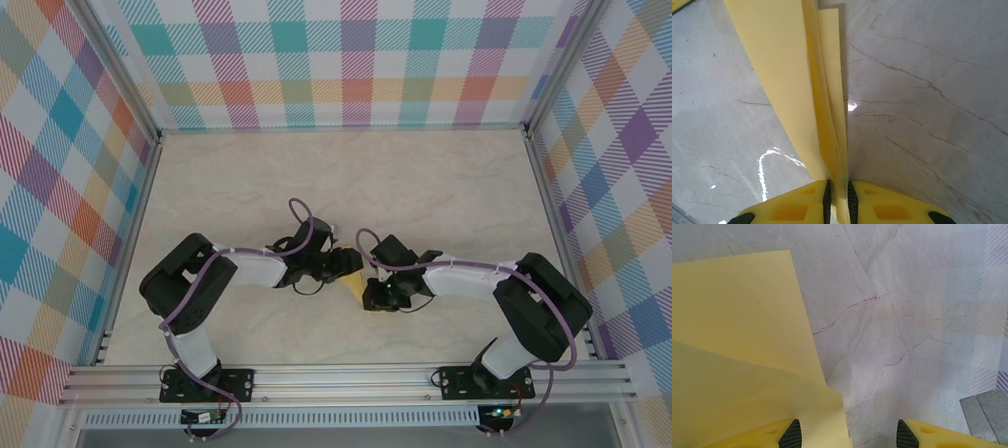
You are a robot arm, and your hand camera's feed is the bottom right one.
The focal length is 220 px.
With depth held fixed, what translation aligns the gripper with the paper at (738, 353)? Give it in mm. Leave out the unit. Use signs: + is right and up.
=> (-38, 38)
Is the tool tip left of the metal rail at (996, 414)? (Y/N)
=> Y
